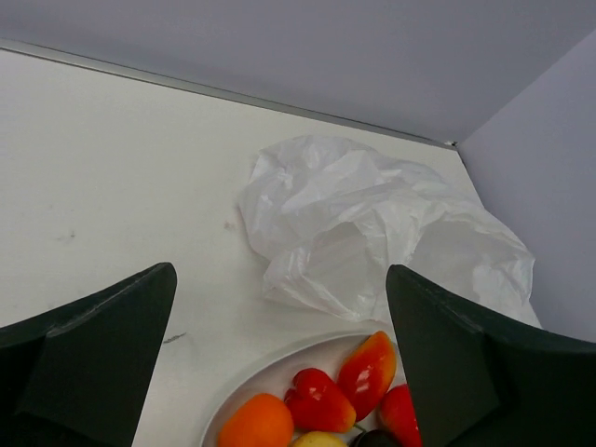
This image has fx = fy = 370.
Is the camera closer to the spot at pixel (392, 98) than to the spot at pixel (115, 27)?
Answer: nope
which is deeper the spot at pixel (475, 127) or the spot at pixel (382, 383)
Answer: the spot at pixel (475, 127)
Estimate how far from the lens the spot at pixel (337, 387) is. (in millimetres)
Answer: approx. 414 mm
